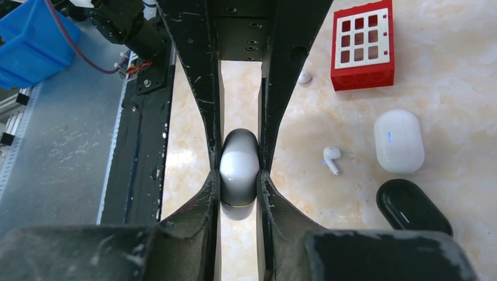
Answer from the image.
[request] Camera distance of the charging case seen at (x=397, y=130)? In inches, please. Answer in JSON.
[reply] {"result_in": 9.5}
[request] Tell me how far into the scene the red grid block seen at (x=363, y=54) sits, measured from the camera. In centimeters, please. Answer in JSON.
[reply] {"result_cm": 27.5}
